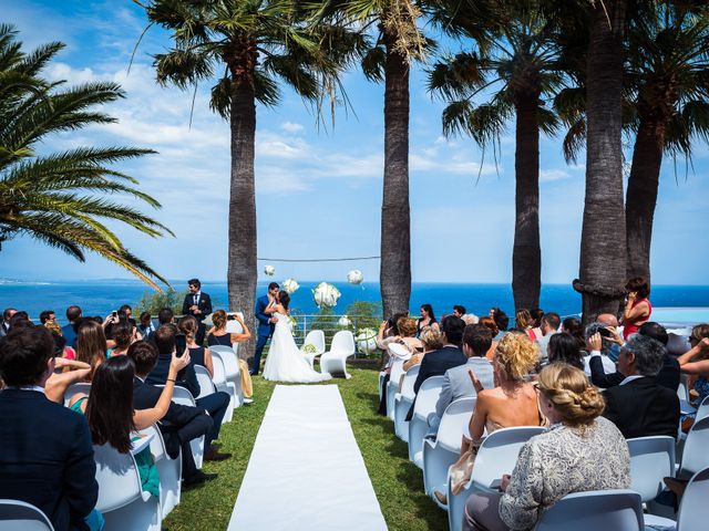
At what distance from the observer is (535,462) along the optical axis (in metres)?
2.71

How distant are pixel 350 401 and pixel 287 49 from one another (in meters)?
7.42

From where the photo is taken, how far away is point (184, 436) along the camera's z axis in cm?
497

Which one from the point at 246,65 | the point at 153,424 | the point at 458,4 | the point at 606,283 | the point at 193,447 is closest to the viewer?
the point at 153,424

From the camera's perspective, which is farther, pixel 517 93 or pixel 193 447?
pixel 517 93

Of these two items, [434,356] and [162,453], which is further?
[434,356]

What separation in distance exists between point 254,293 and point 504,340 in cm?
992

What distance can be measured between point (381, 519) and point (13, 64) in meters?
11.5

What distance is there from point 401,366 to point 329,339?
1049cm

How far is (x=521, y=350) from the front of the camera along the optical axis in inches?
152

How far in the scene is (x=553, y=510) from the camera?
2.59m

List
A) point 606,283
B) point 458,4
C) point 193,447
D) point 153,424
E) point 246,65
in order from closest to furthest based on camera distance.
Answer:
point 153,424 < point 193,447 < point 606,283 < point 458,4 < point 246,65

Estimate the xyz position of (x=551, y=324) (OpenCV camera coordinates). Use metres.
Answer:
(2.51, 0.76, 7.42)

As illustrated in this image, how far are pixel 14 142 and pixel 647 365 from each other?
35.9ft

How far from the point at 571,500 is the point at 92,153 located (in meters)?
10.9

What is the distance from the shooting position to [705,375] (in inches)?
213

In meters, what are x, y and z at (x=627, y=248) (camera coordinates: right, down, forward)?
(6.36, -0.40, 13.55)

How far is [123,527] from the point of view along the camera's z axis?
151 inches

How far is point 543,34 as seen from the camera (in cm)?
1266

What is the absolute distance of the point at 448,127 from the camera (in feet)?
49.4

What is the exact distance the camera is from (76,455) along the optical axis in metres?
2.73

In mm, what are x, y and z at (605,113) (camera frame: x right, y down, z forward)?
(4020, -2441, 9320)

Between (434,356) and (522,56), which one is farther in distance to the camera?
(522,56)
